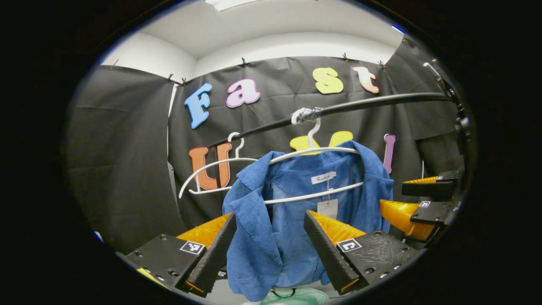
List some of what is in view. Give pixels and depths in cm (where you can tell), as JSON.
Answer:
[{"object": "white wire hanger", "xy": [313, 196]}, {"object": "white ceiling", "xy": [271, 29]}, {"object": "blue ribbed corduroy shirt", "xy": [253, 237], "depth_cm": 18.8}, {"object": "green hamper", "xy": [296, 296]}, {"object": "dark rail", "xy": [381, 102]}]

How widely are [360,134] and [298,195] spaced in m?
0.58

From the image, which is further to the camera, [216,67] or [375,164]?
[216,67]

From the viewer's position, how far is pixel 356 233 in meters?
0.08

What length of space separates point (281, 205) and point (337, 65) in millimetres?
999

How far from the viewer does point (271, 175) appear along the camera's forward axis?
25.9 cm

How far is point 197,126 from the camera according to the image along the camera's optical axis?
759 millimetres

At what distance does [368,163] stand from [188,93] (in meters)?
1.13

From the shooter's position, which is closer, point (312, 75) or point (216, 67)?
point (312, 75)

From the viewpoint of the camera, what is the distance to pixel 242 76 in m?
0.76

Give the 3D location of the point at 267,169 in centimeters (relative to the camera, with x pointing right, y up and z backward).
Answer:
(-0.5, -2.8, -24.7)

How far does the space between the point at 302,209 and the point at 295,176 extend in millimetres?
78

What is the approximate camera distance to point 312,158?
0.840 ft

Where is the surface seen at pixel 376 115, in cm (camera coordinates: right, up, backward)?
(59.6, 26.0, -55.4)

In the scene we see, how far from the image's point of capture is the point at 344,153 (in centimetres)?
24.7

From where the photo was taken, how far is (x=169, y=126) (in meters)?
0.73

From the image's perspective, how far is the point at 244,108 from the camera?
0.74 m

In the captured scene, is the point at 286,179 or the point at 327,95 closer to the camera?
the point at 286,179
